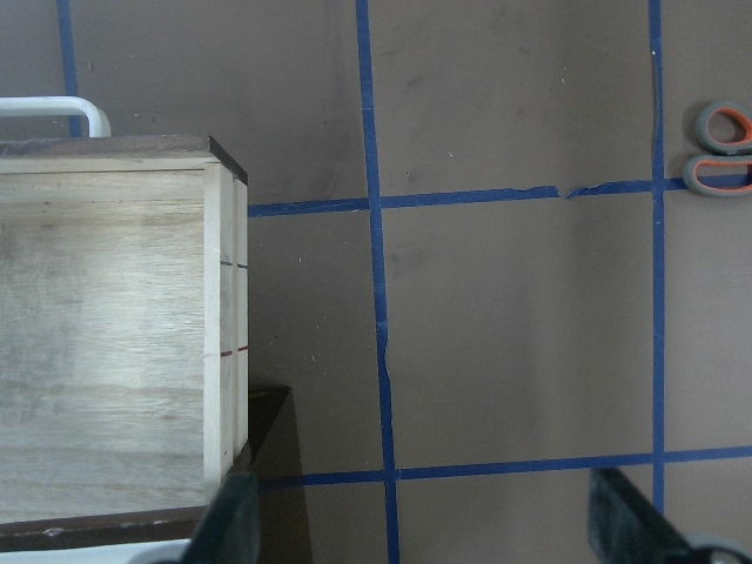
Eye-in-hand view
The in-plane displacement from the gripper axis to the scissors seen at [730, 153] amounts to 0.27 meters right and 0.13 meters up.
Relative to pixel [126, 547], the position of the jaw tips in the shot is higher.
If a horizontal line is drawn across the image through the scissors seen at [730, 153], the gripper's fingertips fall below it.
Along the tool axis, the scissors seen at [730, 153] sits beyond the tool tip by 0.30 meters.
